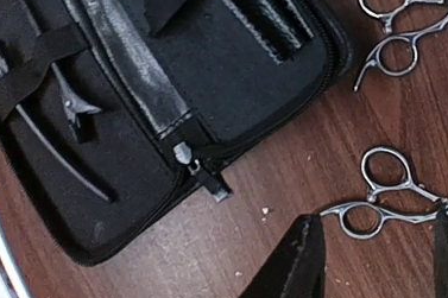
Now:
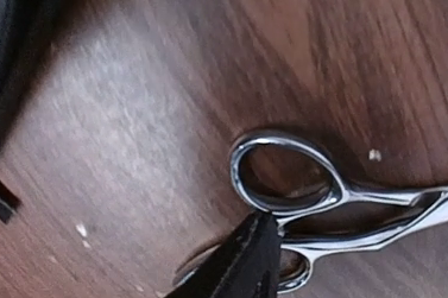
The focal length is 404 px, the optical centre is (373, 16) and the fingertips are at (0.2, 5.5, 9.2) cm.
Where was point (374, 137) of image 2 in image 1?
[422, 175]
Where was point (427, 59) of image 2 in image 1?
out of view
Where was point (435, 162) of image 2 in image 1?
out of view
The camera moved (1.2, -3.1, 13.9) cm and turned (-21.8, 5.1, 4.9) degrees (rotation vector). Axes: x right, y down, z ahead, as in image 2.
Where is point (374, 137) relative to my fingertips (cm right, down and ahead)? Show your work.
In image 1: (422, 175)
Lens distortion: too large to triangulate
Depth ≈ 10.5 cm
Right of the camera = (x - centre x) · depth / focal length = (374 - 373) · 10.5 / 404 = 0.0 cm
Down from the camera = (y - centre y) · depth / focal length = (137 - 16) · 10.5 / 404 = 3.1 cm
From the fingertips = (right, down, depth) - fingertips = (0.0, 3.1, 10.5) - (0.2, 5.5, 9.2) = (-0.2, -2.4, 1.3) cm
If I closed now, would that point be between the fingertips? no
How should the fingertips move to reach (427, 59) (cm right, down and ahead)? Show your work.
In image 1: out of view, so can't triangulate
Depth ≈ 10.6 cm
Right of the camera = (x - centre x) · depth / focal length = (427 - 373) · 10.6 / 404 = 1.4 cm
Down from the camera = (y - centre y) · depth / focal length = (59 - 16) · 10.6 / 404 = 1.1 cm
From the fingertips = (right, down, depth) - fingertips = (1.4, 1.1, 10.6) - (0.2, 5.5, 9.2) = (1.2, -4.4, 1.4) cm
If I closed now, would that point be between the fingertips? no
